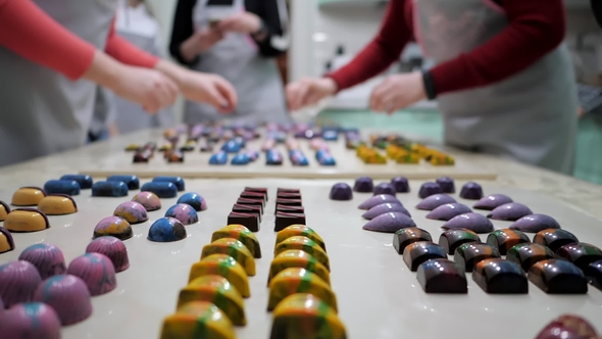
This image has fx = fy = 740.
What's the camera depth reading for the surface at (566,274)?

0.377 m

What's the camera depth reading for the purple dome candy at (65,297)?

0.338 m

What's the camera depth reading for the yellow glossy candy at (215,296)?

0.334 m

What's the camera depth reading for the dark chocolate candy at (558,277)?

0.377 m

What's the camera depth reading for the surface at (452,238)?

0.437 m

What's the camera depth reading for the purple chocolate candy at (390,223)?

0.492 m

